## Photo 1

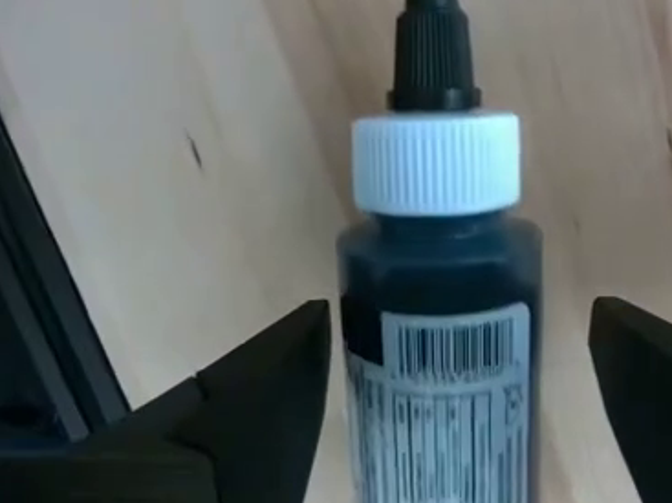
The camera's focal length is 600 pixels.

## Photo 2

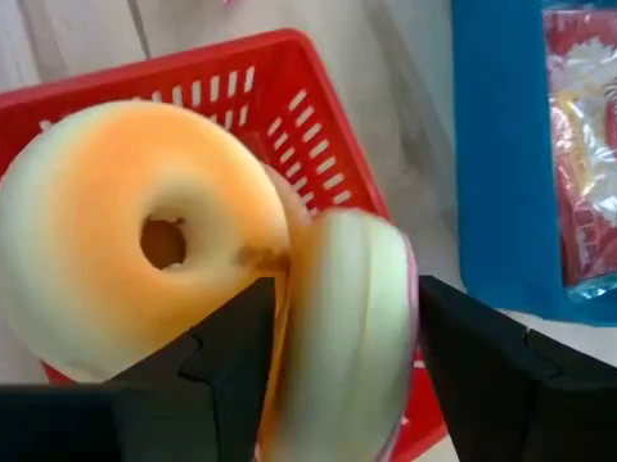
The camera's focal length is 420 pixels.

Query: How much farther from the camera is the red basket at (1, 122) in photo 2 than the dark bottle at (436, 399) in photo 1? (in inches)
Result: 1.5 inches
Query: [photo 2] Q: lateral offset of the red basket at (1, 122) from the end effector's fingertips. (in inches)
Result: left: 4.2 inches
